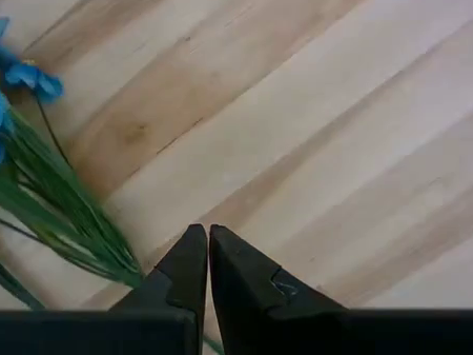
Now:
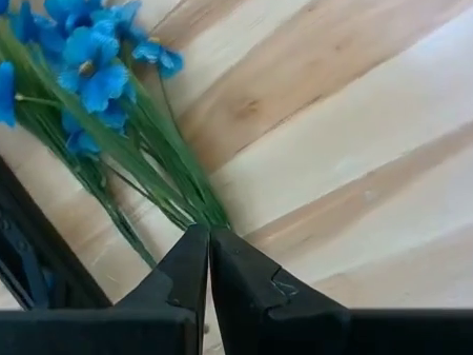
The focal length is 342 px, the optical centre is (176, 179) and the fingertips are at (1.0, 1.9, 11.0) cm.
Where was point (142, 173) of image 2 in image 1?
[27, 209]
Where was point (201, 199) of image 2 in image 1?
[98, 229]
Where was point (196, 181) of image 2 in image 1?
[91, 211]
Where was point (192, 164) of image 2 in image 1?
[84, 194]
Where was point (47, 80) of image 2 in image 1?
out of view
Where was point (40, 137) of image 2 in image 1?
out of view
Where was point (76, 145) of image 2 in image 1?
out of view
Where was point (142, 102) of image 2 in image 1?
[21, 131]
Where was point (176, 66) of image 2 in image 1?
[57, 92]
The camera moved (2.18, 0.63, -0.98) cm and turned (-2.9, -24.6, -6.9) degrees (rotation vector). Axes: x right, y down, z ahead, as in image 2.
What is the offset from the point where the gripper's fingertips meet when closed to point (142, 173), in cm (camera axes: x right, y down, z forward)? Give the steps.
In image 1: (27, 209)
Lens distortion: small
Without the rotation = (27, 209) rotated by (2.9, 24.6, 6.9) degrees = (181, 182)
Disparity in x = 181 - 142 = 39 px
Pixels from centre = 181 - 176 = 5 px
Depth = (focal length × move right - pixels from centre × move ahead) / disparity = (342 × 2.18 - 5 × (-0.98)) / 39 = (745.56 - (-4.9)) / 39 = 750.46 / 39 = 19.2 cm
Right of the camera = (x - centre x) × depth / focal length = (142 - 176) × 19.2 / 342 = -1.9 cm
Down from the camera = (y - centre y) × depth / focal length = (173 - 179) × 19.2 / 342 = -0.3 cm
Offset = (right, down, depth) - fingertips = (-1.9, -0.3, 19.2) - (1.0, 1.9, 11.0) = (-2.9, -2.2, 8.2) cm
Between the fingers? no
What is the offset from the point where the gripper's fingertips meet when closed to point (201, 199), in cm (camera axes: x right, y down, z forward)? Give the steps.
In image 1: (98, 229)
Lens distortion: small
Without the rotation = (98, 229) rotated by (2.9, 24.6, 6.9) degrees = (242, 210)
Disparity in x = 242 - 201 = 41 px
Pixels from centre = 242 - 176 = 66 px
Depth = (focal length × move right - pixels from centre × move ahead) / disparity = (342 × 2.18 - 66 × (-0.98)) / 41 = (745.56 - (-64.68)) / 41 = 810.24 / 41 = 19.8 cm
Right of the camera = (x - centre x) × depth / focal length = (201 - 176) × 19.8 / 342 = 1.4 cm
Down from the camera = (y - centre y) × depth / focal length = (199 - 179) × 19.8 / 342 = 1.2 cm
Offset = (right, down, depth) - fingertips = (1.4, 1.2, 19.8) - (1.0, 1.9, 11.0) = (0.4, -0.7, 8.8) cm
Between the fingers? no
